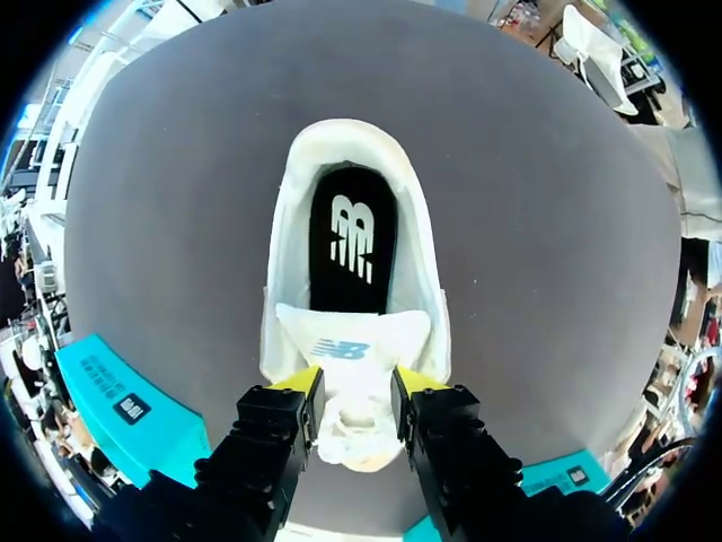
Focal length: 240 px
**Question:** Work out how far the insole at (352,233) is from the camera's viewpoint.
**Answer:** 6.2 inches

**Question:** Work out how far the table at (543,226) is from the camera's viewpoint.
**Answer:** 7.3 inches

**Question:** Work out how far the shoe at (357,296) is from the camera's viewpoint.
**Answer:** 6.5 inches

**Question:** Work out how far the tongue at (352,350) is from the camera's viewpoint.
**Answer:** 4.7 inches

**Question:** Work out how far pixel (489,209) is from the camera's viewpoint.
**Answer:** 7.4 inches

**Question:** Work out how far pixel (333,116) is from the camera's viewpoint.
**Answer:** 7.3 inches

